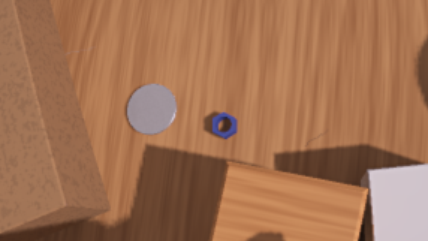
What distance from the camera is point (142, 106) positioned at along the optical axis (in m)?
0.22

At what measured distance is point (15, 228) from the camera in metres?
0.18

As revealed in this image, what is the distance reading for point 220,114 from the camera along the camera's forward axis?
20.5cm

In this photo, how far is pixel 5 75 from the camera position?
0.19 m

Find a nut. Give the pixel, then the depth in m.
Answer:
[223,117], 0.207 m

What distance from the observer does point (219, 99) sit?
0.696ft

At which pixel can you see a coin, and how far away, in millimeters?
(152, 109), 216 millimeters

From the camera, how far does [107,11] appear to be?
0.24 m

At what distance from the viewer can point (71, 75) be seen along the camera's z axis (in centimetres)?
23.3
